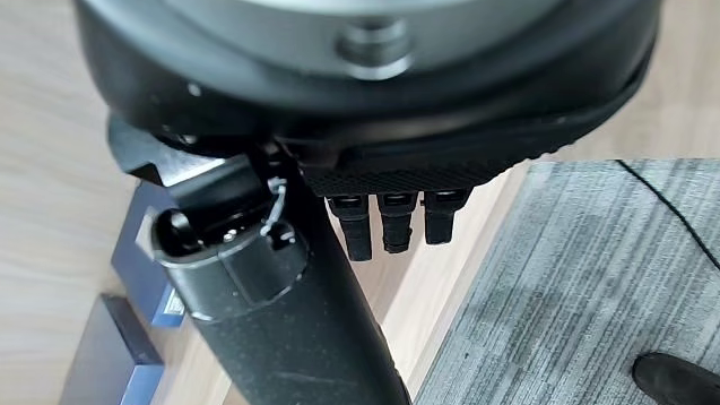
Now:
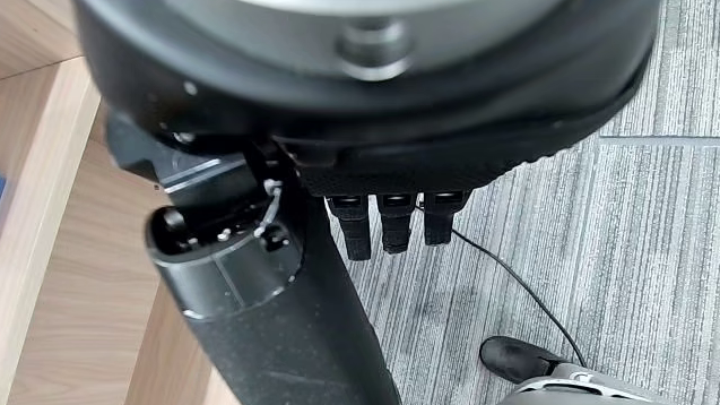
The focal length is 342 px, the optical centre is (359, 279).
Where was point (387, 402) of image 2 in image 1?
on the gripper
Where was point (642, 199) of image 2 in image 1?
out of view
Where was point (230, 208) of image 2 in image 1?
on the gripper
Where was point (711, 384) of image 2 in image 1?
out of view
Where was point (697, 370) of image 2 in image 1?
out of view
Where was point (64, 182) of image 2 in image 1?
hidden
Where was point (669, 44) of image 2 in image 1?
out of view
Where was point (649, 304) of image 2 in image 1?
out of view
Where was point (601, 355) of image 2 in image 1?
out of view
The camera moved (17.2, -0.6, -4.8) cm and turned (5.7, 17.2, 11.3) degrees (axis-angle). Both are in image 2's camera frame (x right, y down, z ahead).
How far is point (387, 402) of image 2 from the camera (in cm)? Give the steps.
Match in image 1: it moves with the camera, so can't triangulate
Estimated depth ~ 8.9 cm
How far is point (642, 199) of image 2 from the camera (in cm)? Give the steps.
Match in image 1: out of view, so can't triangulate
Estimated depth ~ 54.3 cm
